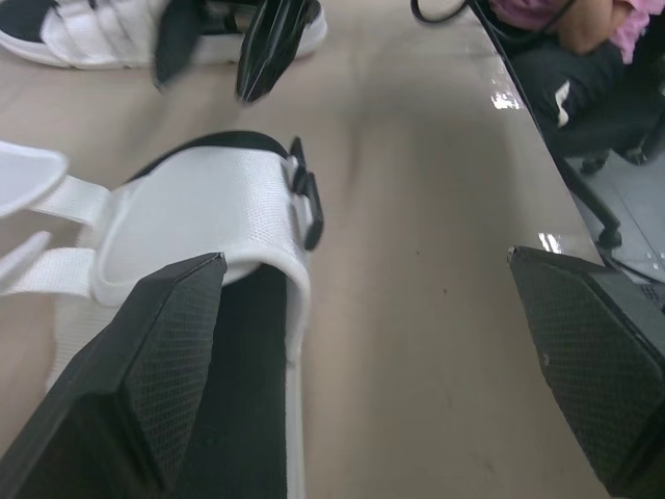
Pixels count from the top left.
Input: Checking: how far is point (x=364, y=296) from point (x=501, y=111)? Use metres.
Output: about 0.219 metres
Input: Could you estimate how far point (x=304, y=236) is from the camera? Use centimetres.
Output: about 16.0 centimetres
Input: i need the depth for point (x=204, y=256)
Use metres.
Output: about 0.096 metres
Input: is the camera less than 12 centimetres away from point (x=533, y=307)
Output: yes
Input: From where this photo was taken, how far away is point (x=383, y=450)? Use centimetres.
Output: about 16.1 centimetres
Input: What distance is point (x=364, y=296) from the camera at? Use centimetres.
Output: about 21.2 centimetres
